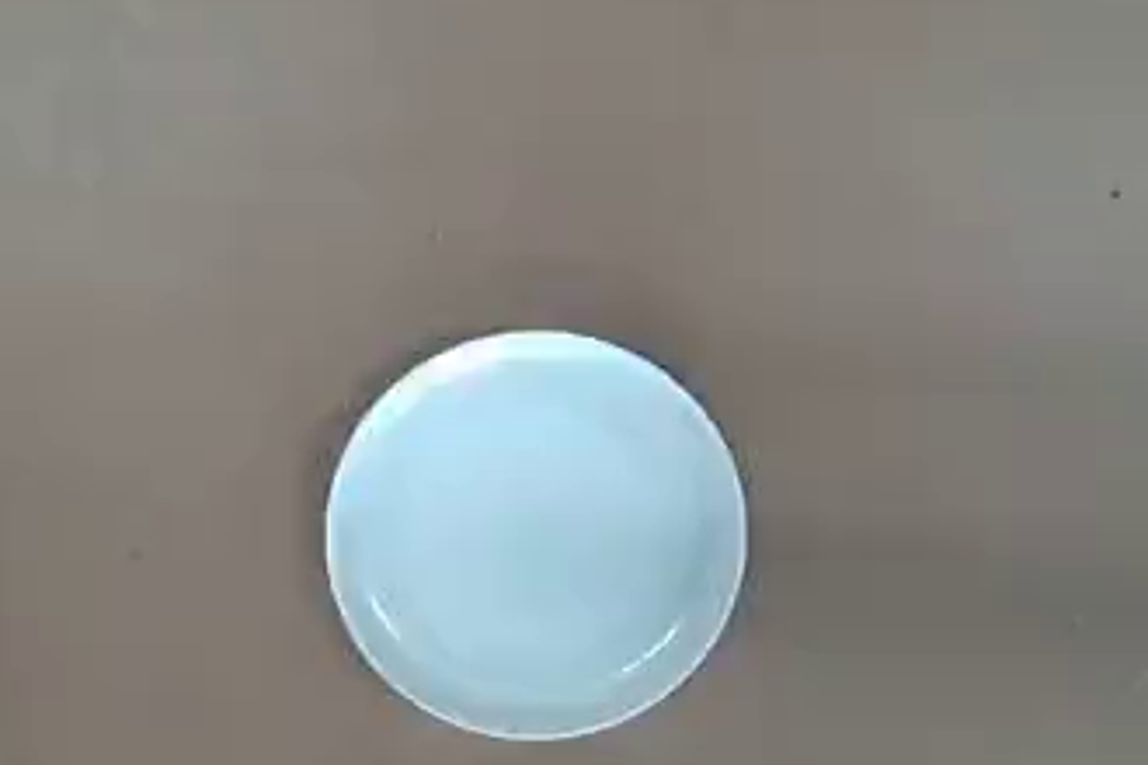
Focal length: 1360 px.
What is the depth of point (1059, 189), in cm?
58.9
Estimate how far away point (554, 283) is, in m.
0.596
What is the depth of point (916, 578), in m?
0.616
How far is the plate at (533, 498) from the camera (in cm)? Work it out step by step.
True size ≈ 18.4 cm
Edge pixels: (328, 535), (746, 535)
Apparent size = 746 - 328 = 418 px
Depth = focal length · true size / apparent size = 1360 · 18.4 / 418 = 59.9 cm
